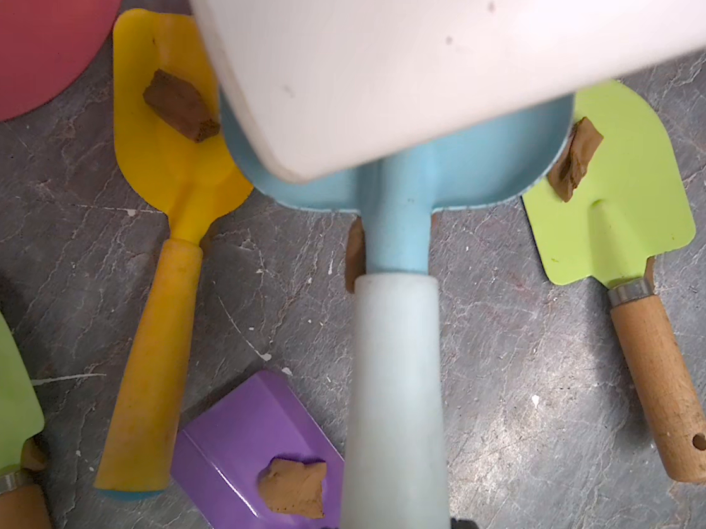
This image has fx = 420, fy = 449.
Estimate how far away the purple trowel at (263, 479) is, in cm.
19.5
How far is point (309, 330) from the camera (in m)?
0.213
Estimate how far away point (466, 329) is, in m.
0.216
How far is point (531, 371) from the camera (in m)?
0.218
